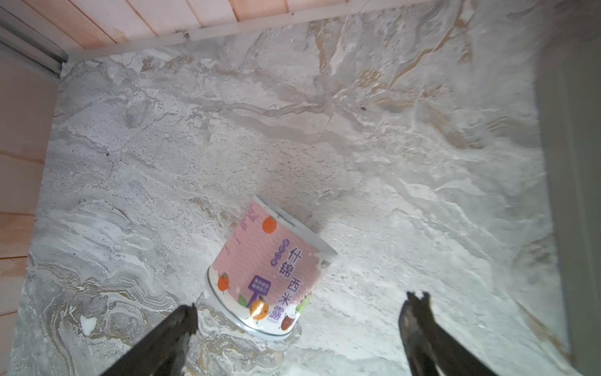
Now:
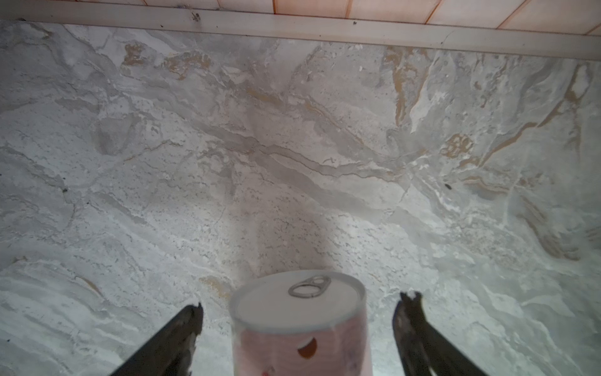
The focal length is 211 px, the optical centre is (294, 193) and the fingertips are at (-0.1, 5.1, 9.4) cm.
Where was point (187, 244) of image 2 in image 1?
[180, 177]
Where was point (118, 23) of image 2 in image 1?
[139, 48]
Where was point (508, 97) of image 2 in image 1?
[406, 35]
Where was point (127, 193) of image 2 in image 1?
[143, 150]
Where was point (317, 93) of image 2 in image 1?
[262, 63]
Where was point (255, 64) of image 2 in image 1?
[221, 53]
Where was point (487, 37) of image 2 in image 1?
out of view
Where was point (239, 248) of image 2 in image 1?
[213, 175]
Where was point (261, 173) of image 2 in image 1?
[227, 123]
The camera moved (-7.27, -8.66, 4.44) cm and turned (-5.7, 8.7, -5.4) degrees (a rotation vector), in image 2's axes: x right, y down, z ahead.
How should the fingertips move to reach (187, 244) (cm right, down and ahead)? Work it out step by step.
Match in image 1: (180, 177)
Lens distortion: small
With the camera's turn undone = (180, 177) rotated by (5.7, -8.7, 5.4) degrees = (136, 139)
Parallax in y = 139 − 244 = -105 px
Pixels from centre = 139 − 193 = -54 px
Depth = (focal length × move down − pixels from centre × move ahead) / parallax = (211 × (-8.66) − (-54) × 4.44) / (-105) = (-1827.26 − (-239.76)) / (-105) = -1587.5 / (-105) = 15.1 cm
Right of the camera ≈ -7.6 cm
Down from the camera ≈ 3.4 cm
Offset = (right, down, depth) − fingertips = (-7.6, 3.4, 15.1) − (-0.1, 5.1, 9.4) = (-7.5, -1.7, 5.7) cm
Would closing now pinch that exact spot? no
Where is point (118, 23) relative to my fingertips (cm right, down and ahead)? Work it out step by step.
Match in image 1: (139, 48)
Lens distortion: small, but non-square pixels can throw off triangulation
Depth ≈ 17.6 cm
Right of the camera ≈ -14.6 cm
Down from the camera ≈ -13.3 cm
Offset = (right, down, depth) − fingertips = (-14.6, -13.3, 17.6) − (-0.1, 5.1, 9.4) = (-14.5, -18.4, 8.2) cm
Would closing now pinch that exact spot? no
